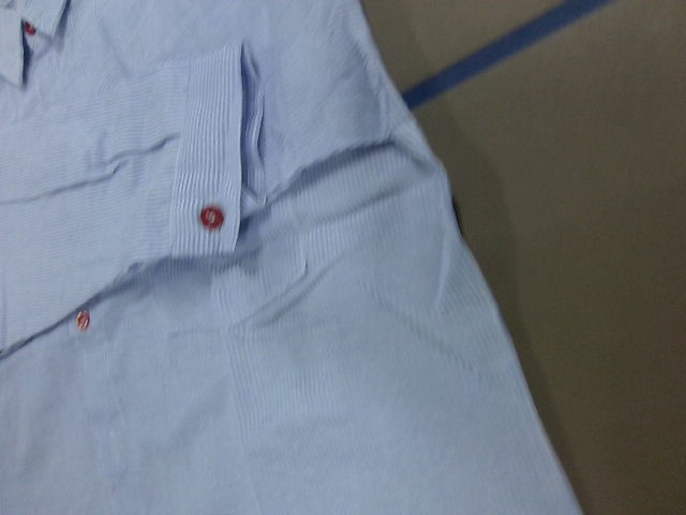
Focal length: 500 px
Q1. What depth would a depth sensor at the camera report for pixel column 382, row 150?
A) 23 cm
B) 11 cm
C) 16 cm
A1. A)

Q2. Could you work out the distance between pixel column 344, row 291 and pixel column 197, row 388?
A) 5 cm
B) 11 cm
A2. B)

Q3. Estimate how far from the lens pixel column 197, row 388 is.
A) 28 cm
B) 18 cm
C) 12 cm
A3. A)

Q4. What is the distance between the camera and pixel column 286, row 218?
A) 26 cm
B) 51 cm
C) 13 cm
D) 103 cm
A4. A)

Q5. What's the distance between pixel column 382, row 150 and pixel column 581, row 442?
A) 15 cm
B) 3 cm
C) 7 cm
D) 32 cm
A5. A)

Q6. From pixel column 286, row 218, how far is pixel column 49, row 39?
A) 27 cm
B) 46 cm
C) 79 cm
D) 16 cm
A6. A)

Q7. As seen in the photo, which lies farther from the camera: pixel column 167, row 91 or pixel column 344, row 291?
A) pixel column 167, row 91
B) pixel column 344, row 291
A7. A)

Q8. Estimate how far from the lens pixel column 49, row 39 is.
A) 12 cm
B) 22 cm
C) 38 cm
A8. C)

